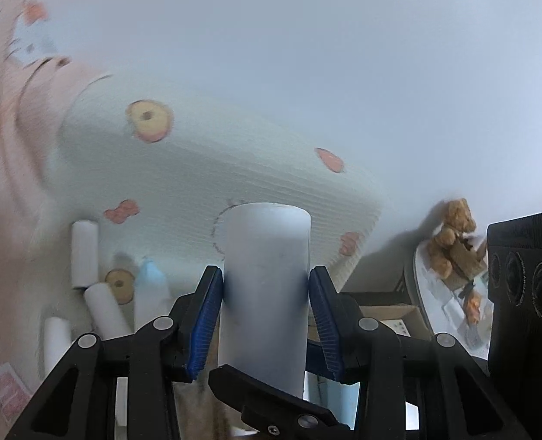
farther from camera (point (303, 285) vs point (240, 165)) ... point (240, 165)
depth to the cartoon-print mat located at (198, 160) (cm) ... 32.4
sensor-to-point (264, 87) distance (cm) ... 37.4
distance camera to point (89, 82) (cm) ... 23.5
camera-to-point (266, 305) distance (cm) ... 10.9
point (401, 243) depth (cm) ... 76.6
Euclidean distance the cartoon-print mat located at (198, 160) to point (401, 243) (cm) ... 68.7
